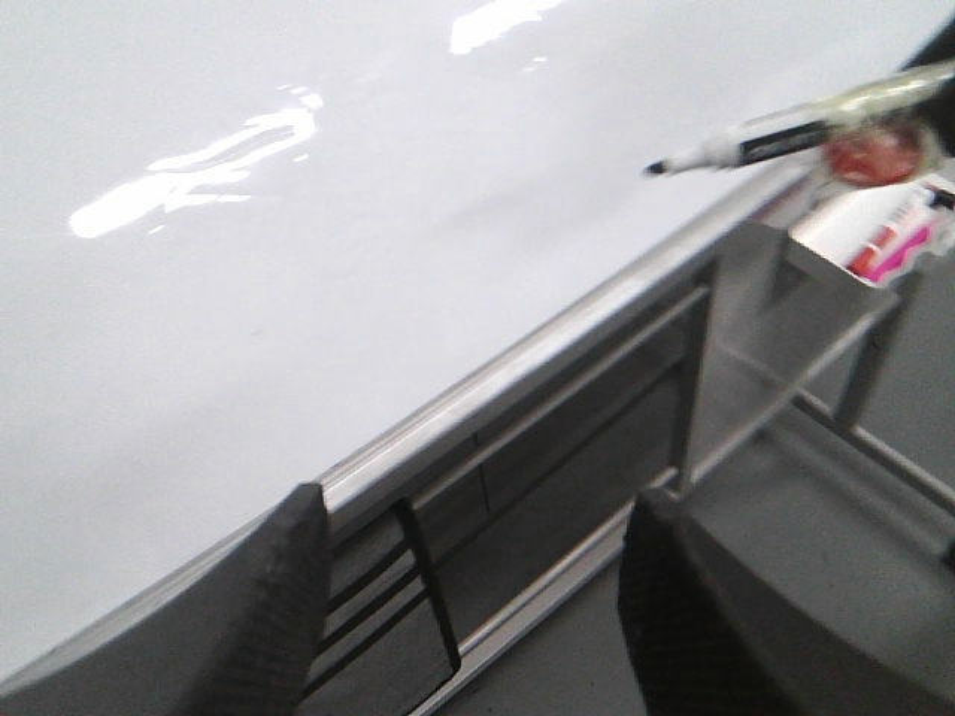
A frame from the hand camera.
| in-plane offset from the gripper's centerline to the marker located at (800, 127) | right: 4.2 inches, up: 1.9 inches |
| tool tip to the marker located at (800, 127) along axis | 5.9 inches |
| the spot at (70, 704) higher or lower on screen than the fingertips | lower |
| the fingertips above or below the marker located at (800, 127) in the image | below |
